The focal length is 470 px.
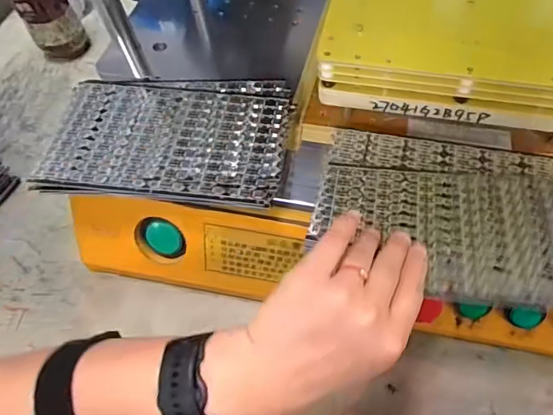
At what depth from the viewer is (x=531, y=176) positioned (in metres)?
0.355

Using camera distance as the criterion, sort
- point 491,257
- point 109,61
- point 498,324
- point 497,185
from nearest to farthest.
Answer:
1. point 491,257
2. point 497,185
3. point 498,324
4. point 109,61

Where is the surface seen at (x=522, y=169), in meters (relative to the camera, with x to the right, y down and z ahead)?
(0.203, -0.032, 0.363)

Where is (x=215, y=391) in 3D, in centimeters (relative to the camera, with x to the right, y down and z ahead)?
(-3.1, 9.7, 25.3)

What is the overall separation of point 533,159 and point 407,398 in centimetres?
22.9

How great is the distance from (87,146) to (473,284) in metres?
0.329

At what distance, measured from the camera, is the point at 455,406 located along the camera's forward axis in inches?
14.94

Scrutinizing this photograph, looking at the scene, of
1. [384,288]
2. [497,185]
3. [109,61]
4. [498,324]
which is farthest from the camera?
[109,61]

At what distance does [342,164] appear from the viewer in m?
0.386

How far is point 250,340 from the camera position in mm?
254

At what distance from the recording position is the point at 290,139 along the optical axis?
44.4 cm

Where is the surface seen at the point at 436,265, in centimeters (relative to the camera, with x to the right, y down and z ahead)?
(11.1, 4.0, 31.1)

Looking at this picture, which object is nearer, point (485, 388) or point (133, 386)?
point (133, 386)

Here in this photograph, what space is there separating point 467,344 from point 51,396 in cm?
32.5

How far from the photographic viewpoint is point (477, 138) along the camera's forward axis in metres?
0.416

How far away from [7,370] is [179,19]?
0.503 m

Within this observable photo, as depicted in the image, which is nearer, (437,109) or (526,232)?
(526,232)

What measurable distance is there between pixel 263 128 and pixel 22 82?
0.419 metres

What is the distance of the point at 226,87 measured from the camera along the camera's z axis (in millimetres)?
448

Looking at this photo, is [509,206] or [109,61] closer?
[509,206]

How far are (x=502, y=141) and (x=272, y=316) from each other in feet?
0.956

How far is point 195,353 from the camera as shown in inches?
10.22

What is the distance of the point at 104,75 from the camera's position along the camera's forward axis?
535mm
